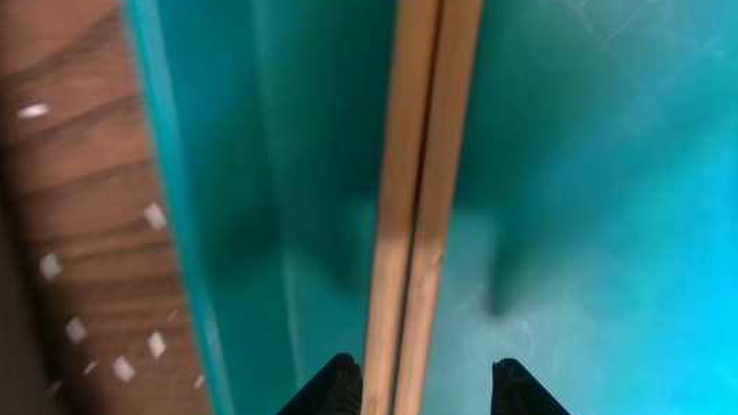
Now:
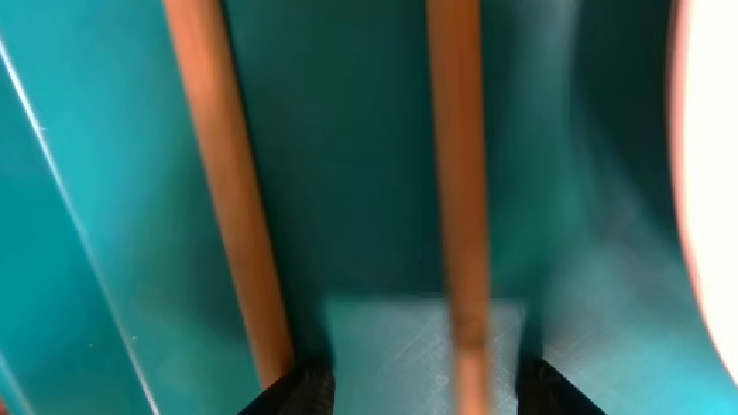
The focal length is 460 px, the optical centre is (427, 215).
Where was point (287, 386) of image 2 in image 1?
on the gripper
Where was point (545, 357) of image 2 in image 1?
on the gripper
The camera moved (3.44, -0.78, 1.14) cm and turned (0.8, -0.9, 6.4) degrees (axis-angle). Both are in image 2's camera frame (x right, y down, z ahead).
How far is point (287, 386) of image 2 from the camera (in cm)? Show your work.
In image 1: it moves with the camera, so can't triangulate
Estimated depth ≈ 7.7 cm
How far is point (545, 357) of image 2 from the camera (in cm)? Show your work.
In image 1: it moves with the camera, so can't triangulate
Estimated depth ≈ 9.3 cm
